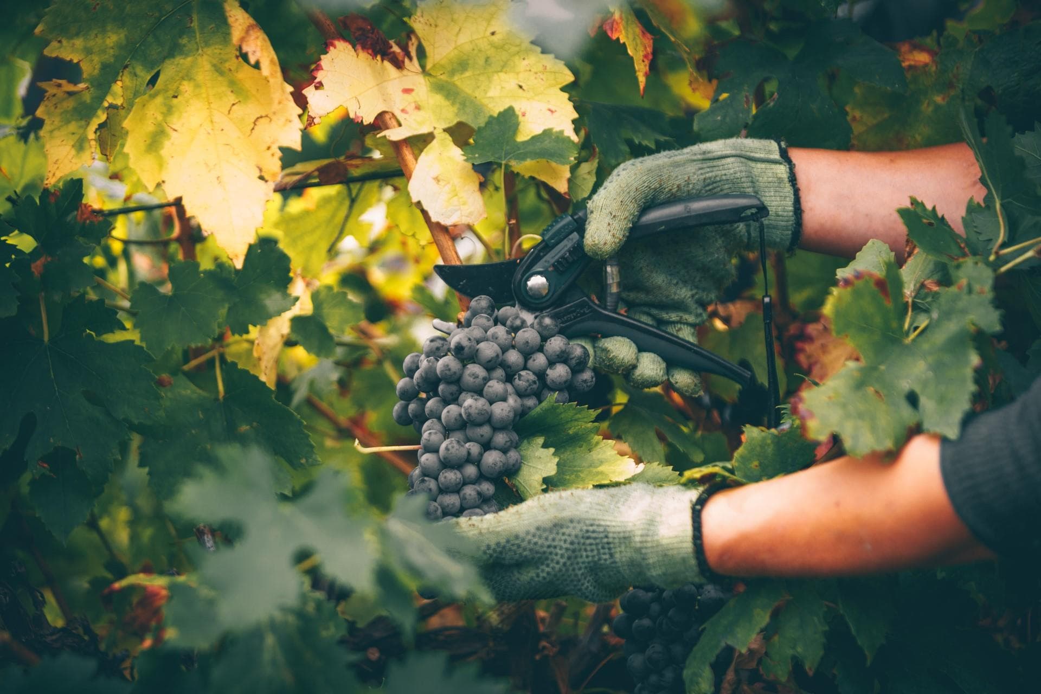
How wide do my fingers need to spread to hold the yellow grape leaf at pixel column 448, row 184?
around 5.1 centimeters
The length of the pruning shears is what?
around 19.6 centimeters
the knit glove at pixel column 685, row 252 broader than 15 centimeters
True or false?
false
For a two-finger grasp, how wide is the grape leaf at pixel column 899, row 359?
around 11.3 centimeters
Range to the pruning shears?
around 63.9 centimeters
